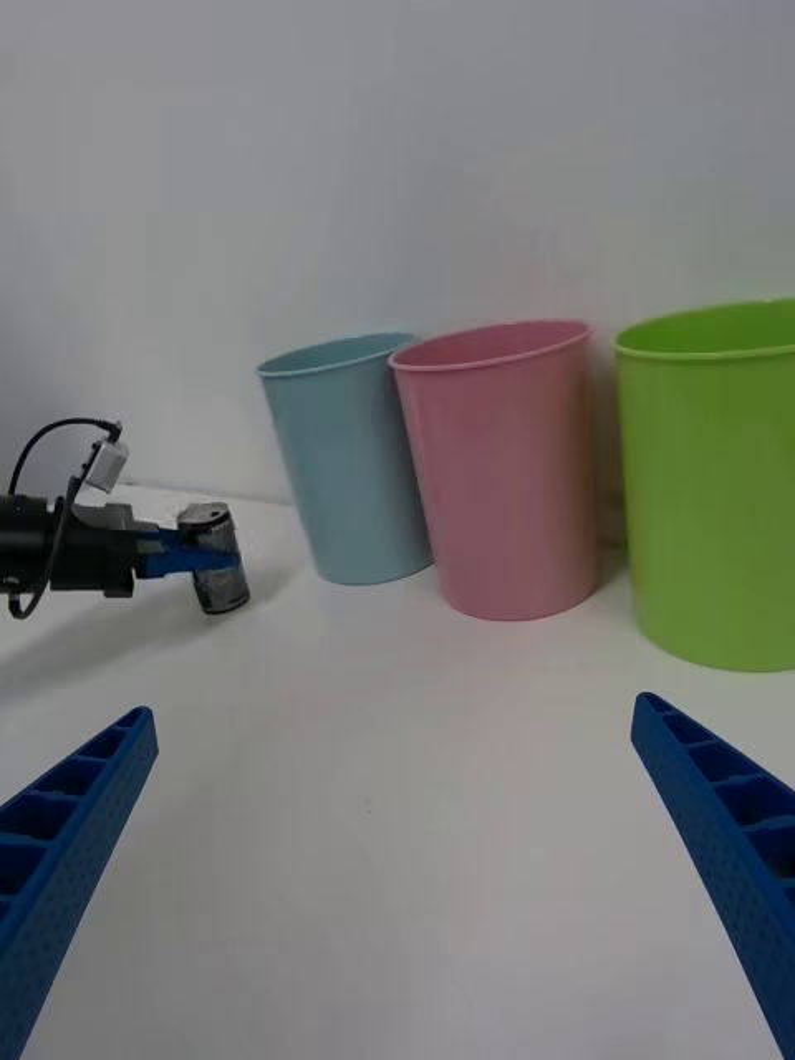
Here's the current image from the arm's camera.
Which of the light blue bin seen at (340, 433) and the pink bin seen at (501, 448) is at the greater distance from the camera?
It's the light blue bin.
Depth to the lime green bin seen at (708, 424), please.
Somewhere near 34.5 cm.
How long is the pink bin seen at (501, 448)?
Around 24.9 cm long.
